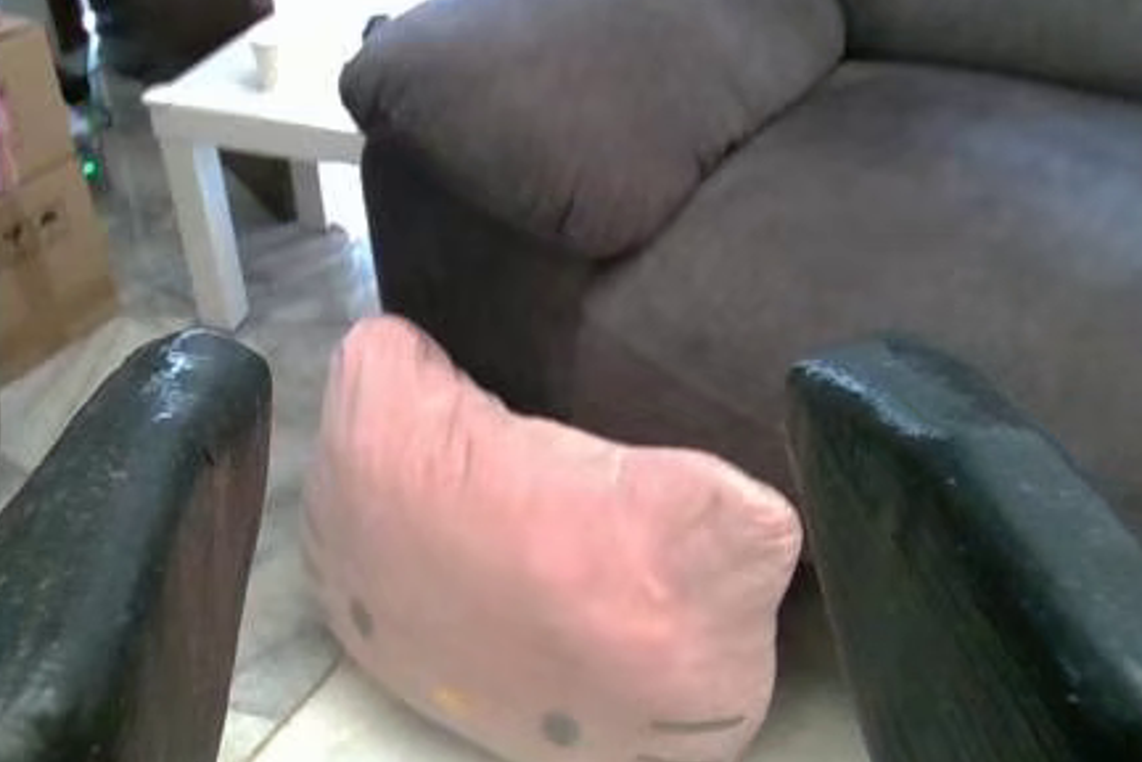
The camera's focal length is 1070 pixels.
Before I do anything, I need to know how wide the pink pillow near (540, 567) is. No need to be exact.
16 inches.

